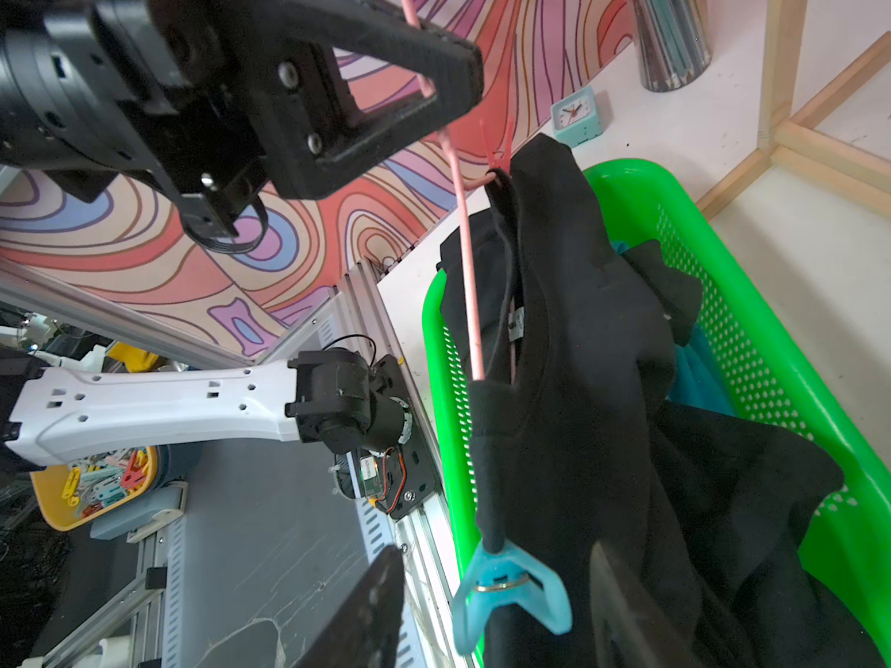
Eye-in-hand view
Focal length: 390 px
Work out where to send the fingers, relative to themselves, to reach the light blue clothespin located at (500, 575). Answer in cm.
Measured from the fingertips in the gripper frame, the light blue clothespin located at (500, 575) lies 0.5 cm to the left, 2.8 cm down and 1.7 cm forward.

